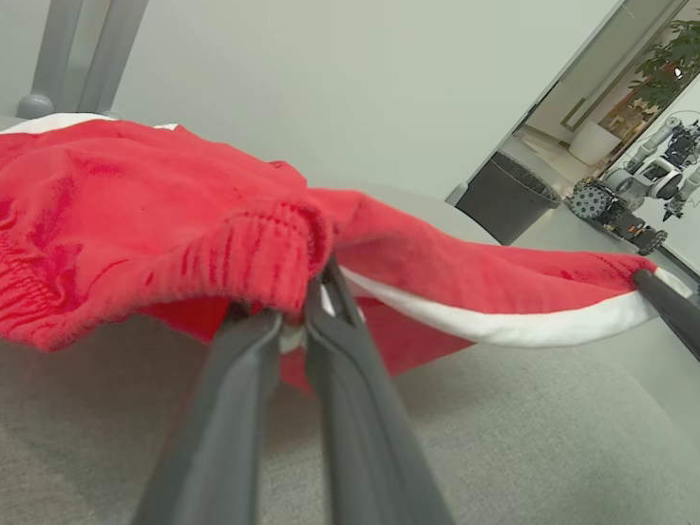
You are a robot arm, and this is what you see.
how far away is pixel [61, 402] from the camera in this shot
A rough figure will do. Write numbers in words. sixteen centimetres
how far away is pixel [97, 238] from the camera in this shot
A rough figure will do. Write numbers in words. fifteen centimetres
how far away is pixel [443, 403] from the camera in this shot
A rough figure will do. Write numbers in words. twenty-nine centimetres
